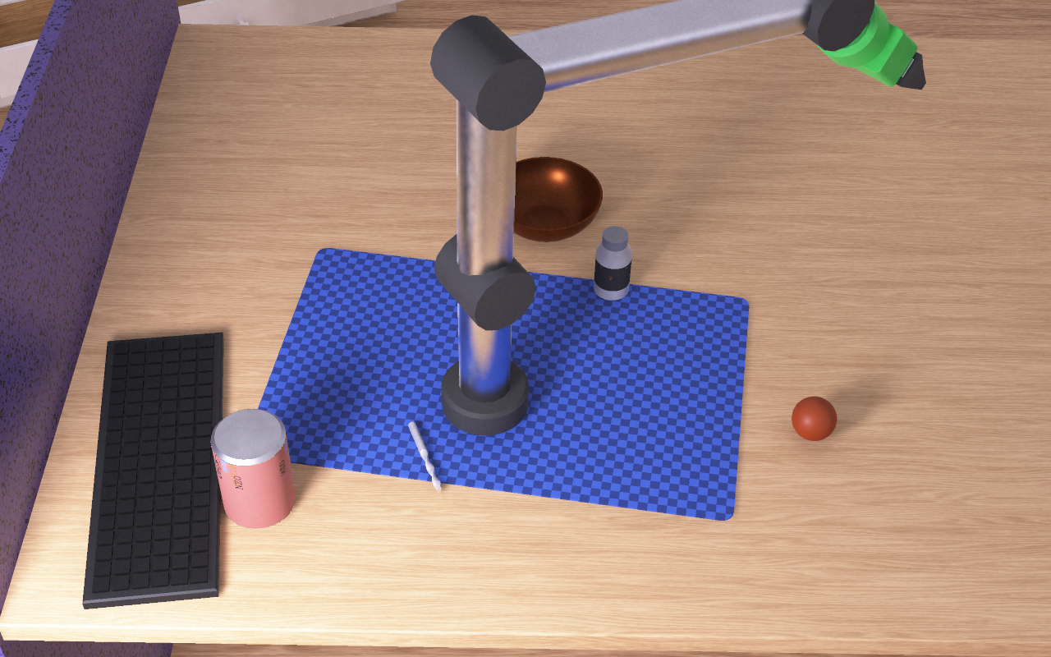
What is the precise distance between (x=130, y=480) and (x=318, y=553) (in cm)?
21.6

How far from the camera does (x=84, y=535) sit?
1.52 m

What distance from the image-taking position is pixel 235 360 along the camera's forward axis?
1699 mm

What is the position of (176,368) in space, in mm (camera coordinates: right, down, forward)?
(-390, 44, 1666)

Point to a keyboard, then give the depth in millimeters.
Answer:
(157, 474), 1563 millimeters

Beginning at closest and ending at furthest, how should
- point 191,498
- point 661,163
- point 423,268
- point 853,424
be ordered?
point 191,498 → point 853,424 → point 423,268 → point 661,163

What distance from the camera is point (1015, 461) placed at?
63.51 inches

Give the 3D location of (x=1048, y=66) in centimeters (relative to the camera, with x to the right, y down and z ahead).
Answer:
(74.7, -37.3, 212.9)

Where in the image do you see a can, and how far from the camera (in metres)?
(254, 468), 1.460 metres

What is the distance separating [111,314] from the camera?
174.7cm

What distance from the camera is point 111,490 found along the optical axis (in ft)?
5.06

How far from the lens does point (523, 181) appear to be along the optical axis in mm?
1894

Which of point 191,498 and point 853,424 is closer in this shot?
point 191,498

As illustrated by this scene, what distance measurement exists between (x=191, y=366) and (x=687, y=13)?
680mm

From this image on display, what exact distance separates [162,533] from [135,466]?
0.318 ft

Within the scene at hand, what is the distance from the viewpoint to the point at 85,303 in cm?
172.4

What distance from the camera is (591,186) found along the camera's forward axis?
1.87 metres

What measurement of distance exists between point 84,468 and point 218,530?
0.591 feet

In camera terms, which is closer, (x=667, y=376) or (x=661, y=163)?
(x=667, y=376)
